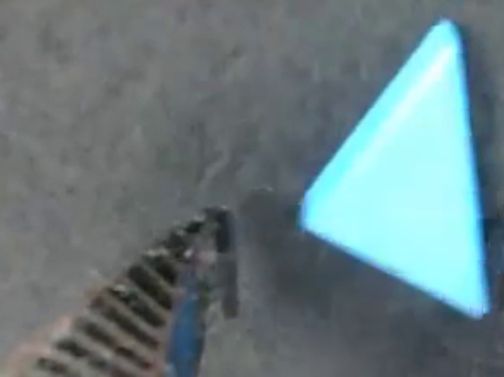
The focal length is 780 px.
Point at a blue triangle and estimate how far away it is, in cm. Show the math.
Pixel: (408, 174)
Endpoints: (316, 180), (477, 168)
Apparent size = √((477 − 316)² + (180 − 168)²) = 161 px
True size ≈ 2.5 cm
Distance = focal length × true size / apparent size = 780 × 2.5 / 161 = 12.1 cm
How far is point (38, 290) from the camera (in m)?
0.143
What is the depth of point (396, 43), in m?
0.114
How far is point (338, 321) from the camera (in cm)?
14.0
